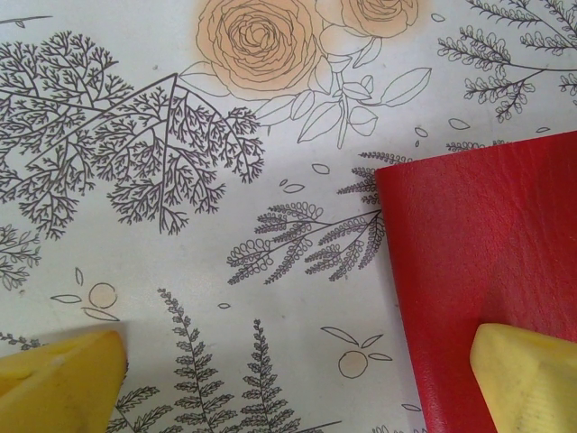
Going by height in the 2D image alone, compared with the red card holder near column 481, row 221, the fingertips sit lower.
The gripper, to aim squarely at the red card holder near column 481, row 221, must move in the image up.
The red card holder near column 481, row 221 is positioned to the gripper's right.
